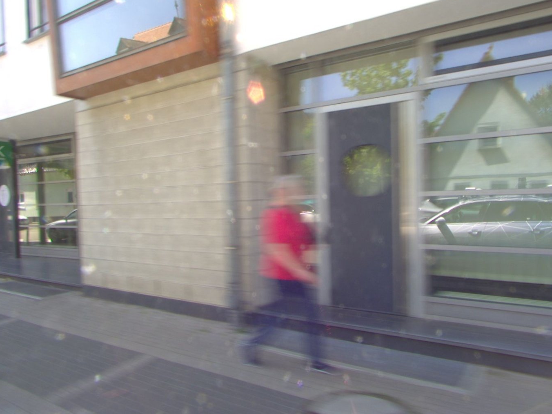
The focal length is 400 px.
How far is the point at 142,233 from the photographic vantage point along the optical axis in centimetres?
562

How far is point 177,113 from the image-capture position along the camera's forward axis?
5149 millimetres

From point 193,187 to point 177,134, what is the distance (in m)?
0.69

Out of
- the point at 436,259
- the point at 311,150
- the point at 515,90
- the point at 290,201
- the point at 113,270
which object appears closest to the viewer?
the point at 290,201

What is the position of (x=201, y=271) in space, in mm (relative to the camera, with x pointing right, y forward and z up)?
(-923, 4998, -767)

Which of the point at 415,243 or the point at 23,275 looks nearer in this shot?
the point at 415,243

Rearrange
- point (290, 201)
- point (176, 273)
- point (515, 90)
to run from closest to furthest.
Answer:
point (290, 201) < point (515, 90) < point (176, 273)

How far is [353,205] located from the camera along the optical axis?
4464 millimetres

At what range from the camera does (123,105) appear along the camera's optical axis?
5.79 meters

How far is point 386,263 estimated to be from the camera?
14.1 feet

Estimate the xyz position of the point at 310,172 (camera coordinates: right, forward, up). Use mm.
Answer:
(443, 5092, 426)

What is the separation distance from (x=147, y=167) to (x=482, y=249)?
4.21 m

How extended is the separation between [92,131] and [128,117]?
2.93ft

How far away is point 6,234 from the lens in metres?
11.1

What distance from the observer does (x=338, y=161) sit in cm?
460

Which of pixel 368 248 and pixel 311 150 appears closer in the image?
pixel 368 248

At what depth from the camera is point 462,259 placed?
4.10 m

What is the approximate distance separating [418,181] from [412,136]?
1.48 feet

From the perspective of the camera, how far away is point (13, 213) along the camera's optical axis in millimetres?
10818

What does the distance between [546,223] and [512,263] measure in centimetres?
48

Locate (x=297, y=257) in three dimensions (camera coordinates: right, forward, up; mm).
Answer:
(179, 3315, -406)

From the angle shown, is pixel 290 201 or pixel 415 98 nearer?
pixel 290 201

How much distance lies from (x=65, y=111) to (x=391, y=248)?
6292 millimetres
